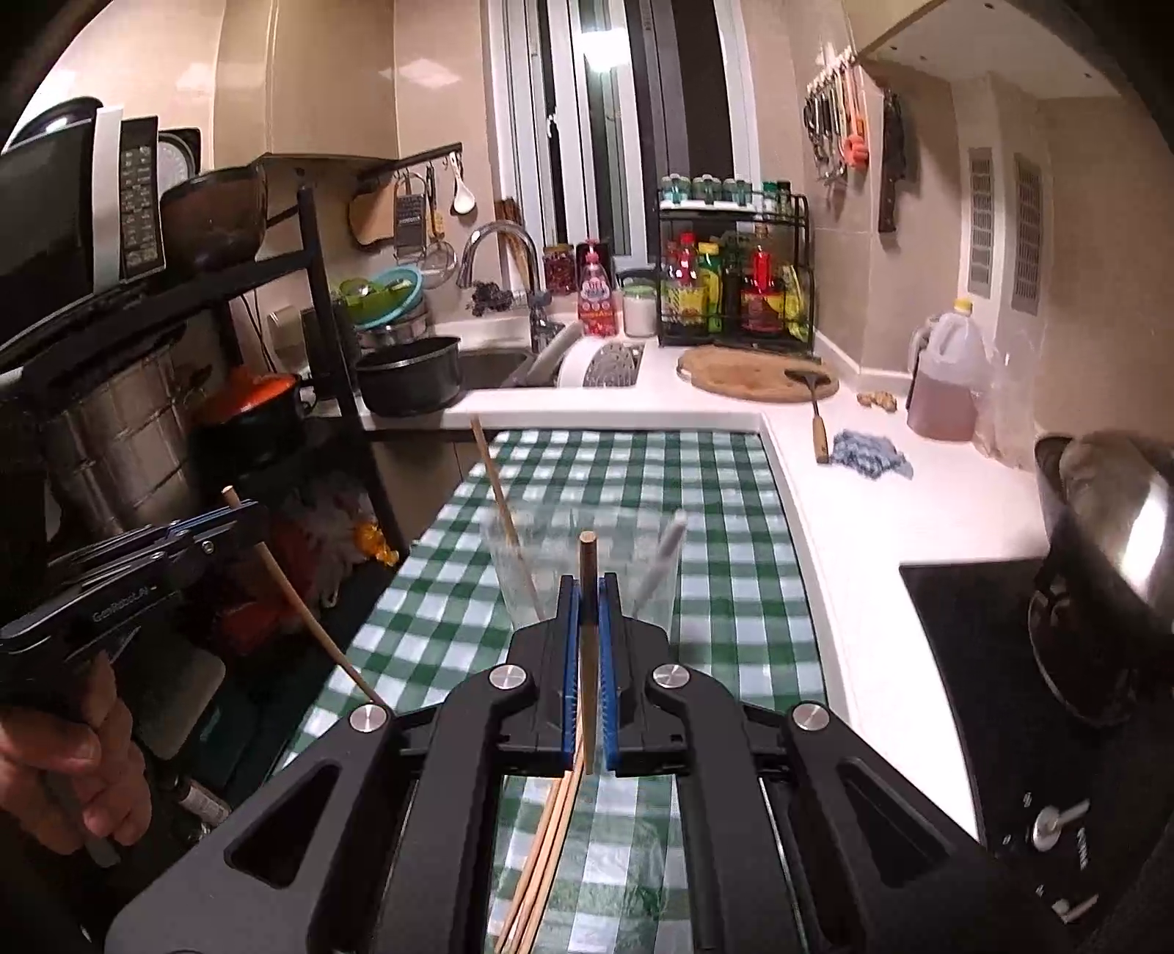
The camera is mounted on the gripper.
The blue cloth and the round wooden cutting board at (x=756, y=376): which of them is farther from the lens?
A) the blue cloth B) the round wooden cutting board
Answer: B
